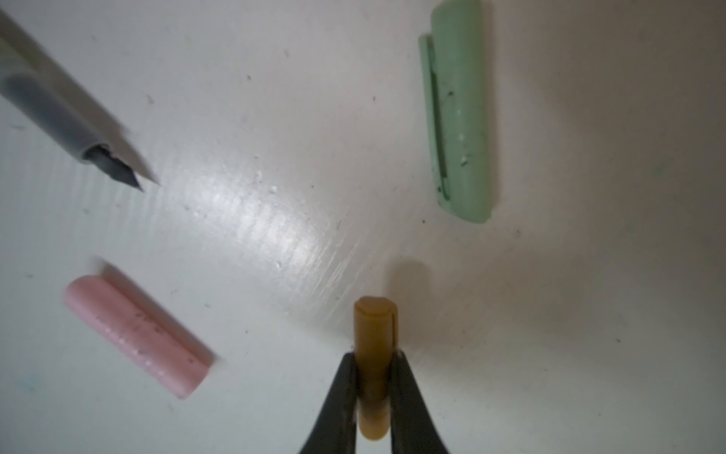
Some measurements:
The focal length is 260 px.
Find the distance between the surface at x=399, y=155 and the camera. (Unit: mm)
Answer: 85 millimeters
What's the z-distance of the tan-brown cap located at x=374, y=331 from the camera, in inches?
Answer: 3.1 inches
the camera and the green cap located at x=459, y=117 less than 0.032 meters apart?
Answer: No
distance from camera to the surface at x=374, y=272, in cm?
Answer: 9.8 centimeters
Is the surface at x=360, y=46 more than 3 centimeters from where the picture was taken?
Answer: Yes
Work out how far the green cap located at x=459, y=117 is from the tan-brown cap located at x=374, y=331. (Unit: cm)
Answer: 6.4 centimeters
